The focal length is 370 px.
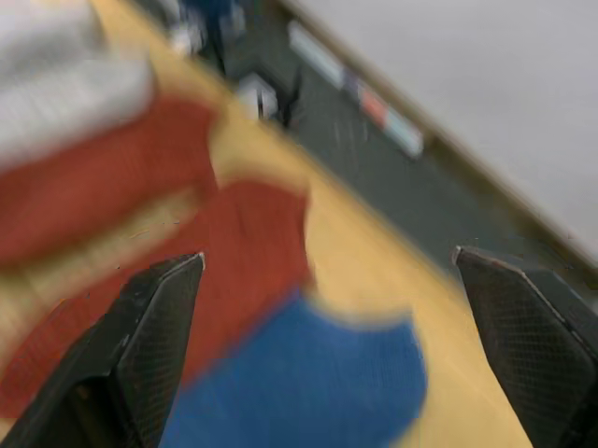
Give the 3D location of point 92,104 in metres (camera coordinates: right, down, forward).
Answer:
(-0.138, -0.078, 0.240)

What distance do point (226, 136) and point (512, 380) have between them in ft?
0.745

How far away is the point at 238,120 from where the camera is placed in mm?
266

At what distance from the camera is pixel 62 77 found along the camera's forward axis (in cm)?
24.7

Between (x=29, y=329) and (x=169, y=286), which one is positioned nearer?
(x=169, y=286)

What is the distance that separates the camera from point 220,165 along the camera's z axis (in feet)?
0.820

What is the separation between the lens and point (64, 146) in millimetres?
232

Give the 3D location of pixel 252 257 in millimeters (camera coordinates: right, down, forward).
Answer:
(-29, 23, 227)

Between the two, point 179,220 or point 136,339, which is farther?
point 179,220

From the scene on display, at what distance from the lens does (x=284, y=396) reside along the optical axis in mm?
192

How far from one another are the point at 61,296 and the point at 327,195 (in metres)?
0.172

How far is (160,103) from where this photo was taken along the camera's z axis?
25.5 cm

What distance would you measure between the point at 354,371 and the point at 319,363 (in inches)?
0.80

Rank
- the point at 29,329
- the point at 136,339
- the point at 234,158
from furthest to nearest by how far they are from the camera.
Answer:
the point at 234,158
the point at 29,329
the point at 136,339

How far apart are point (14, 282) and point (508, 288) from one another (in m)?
0.243

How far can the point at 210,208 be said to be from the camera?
239mm

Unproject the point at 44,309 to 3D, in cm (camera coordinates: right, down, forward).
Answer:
(-14.0, 4.9, 19.7)

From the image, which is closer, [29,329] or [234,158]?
[29,329]

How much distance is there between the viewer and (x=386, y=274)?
9.28 inches

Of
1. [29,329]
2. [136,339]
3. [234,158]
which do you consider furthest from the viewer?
[234,158]

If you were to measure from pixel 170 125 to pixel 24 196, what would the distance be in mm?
97

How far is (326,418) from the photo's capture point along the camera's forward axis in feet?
0.619

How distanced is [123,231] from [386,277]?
0.547 ft
